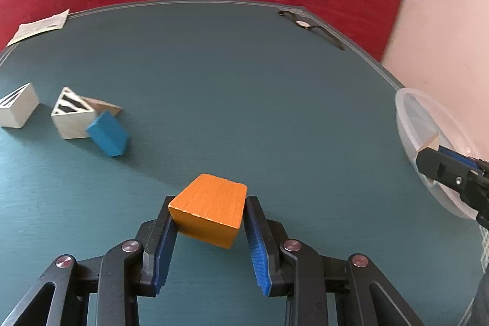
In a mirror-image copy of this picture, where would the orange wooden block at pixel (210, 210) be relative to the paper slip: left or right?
Left
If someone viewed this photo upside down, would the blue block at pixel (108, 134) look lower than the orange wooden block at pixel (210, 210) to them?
Yes
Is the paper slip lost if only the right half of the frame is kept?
Yes
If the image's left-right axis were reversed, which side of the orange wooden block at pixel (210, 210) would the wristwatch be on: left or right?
Left
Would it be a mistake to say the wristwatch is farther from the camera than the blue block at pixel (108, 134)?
No
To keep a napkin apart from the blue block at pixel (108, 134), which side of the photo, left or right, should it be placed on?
Right
